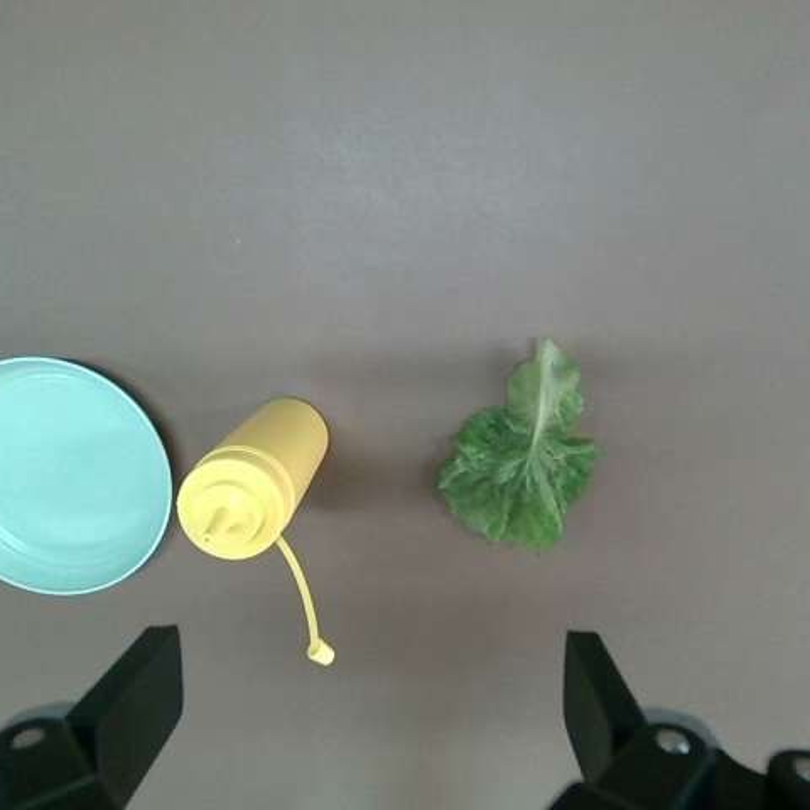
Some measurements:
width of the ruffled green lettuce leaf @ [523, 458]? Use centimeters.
roughly 14 cm
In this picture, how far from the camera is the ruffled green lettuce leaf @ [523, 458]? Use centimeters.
roughly 51 cm
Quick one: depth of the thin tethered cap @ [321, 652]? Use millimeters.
roughly 336 mm
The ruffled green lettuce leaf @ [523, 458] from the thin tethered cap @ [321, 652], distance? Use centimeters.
roughly 24 cm
